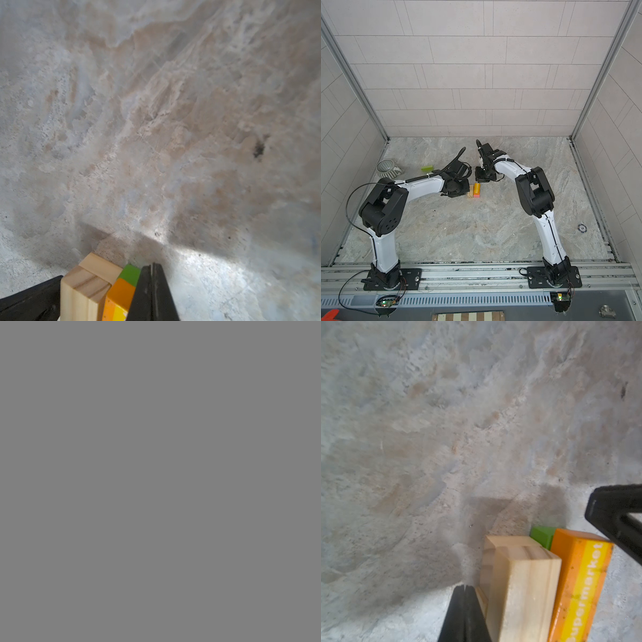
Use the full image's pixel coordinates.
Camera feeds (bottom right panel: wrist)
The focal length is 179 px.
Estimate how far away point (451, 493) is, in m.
0.097
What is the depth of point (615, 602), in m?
0.153
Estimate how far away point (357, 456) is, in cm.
8.2
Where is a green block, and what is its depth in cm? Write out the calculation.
Position in the image: (542, 535)
Endpoints: (530, 532), (552, 538)
Size in the image = sqrt((552 - 530)^2 + (538 - 532)^2) = 23 px
Physical size: about 1.4 cm
Distance = focal length * physical size / size in the image = 179 * 1.4 / 23 = 10.9 cm
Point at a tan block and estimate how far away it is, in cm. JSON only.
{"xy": [520, 585], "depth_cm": 8.3}
